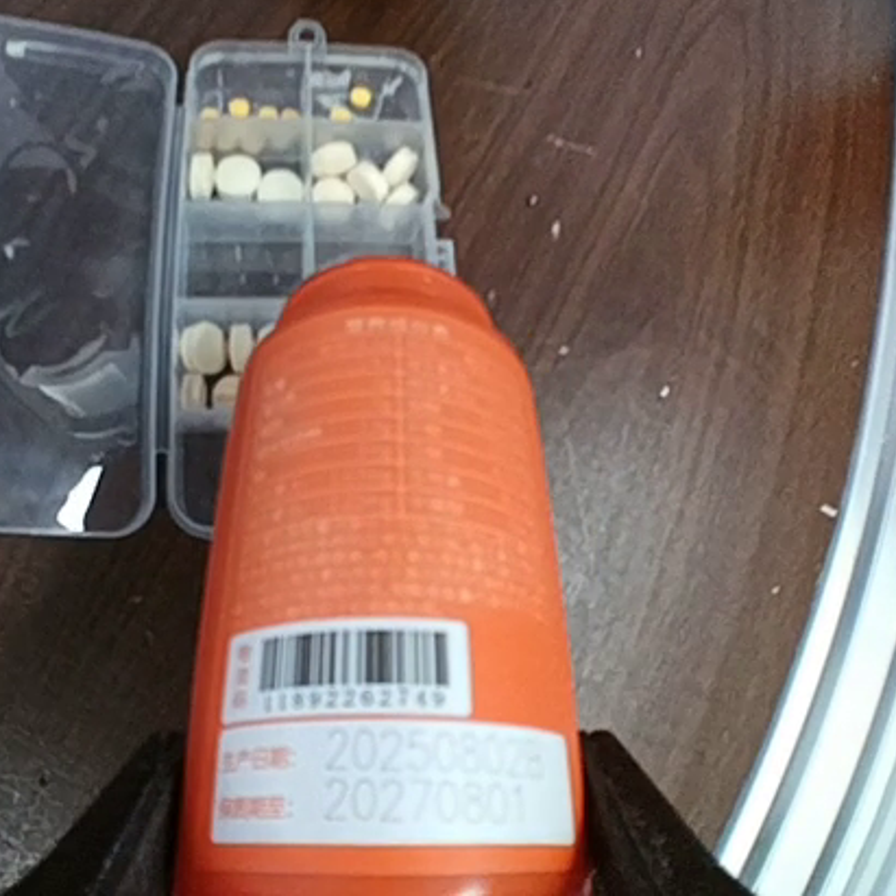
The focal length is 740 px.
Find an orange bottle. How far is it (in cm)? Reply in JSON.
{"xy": [384, 748], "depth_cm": 6.6}
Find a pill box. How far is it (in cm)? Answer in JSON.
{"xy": [51, 251], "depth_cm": 17.5}
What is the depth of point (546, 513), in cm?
9.8
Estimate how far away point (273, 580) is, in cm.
8.2
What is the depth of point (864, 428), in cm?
20.3
